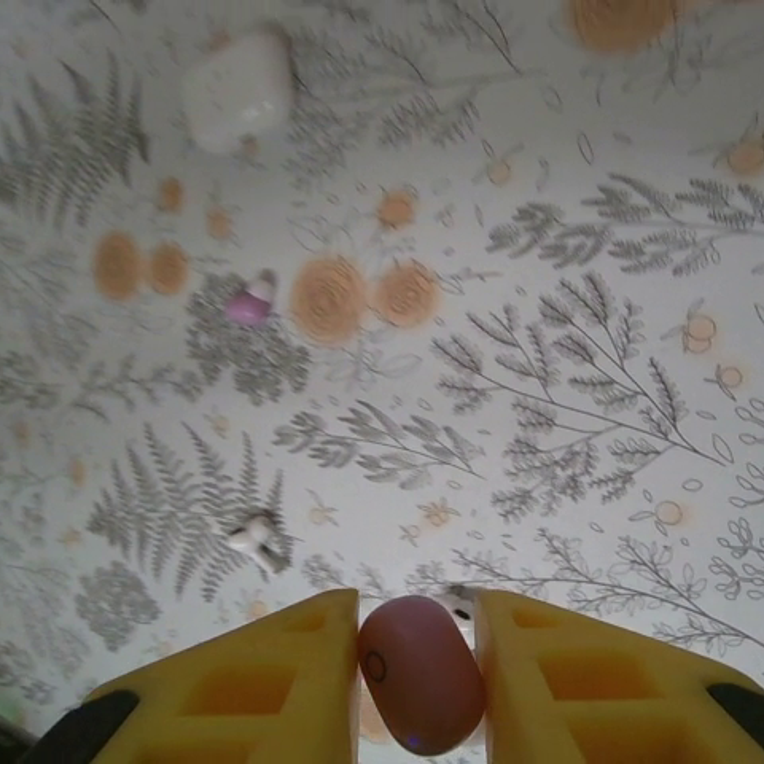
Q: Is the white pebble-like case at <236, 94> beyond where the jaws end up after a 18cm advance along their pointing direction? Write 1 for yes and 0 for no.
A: 1
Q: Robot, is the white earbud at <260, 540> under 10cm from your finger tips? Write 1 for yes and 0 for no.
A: 0
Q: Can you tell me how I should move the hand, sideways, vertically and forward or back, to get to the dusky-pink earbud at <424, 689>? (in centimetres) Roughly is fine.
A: 0 right, 0 down and 1 back
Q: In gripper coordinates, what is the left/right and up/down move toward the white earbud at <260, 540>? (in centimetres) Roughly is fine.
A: 8 left and 13 down
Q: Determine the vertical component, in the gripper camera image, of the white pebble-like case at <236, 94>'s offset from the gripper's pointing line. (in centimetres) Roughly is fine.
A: 7 up
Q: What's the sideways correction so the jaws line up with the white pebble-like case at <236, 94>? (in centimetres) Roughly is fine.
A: 8 left
